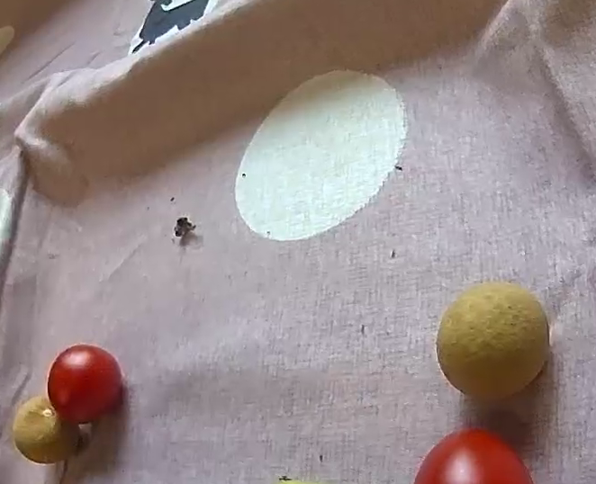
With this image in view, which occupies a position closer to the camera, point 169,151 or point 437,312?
point 437,312

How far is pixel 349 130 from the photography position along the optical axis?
194 millimetres

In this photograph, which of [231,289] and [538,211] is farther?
[231,289]

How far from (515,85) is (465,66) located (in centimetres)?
2.6

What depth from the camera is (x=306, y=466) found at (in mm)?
143

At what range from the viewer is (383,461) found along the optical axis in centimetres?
13.2

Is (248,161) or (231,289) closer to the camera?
(231,289)

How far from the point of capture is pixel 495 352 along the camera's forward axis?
4.34 inches

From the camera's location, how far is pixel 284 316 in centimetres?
17.1

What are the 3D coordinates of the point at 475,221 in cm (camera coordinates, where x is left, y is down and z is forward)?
(-5.0, -0.7, 15.1)

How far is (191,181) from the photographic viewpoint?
9.00 inches

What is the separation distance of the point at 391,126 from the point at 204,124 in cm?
8.8

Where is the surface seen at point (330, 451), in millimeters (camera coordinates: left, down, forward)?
(-9, 56, 142)

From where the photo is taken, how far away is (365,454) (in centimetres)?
13.6

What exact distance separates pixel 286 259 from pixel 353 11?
99 mm

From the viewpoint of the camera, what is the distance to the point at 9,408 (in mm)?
217

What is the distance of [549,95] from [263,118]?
115 mm

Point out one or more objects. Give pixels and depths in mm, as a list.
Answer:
- tan fruit [494, 341]: 110 mm
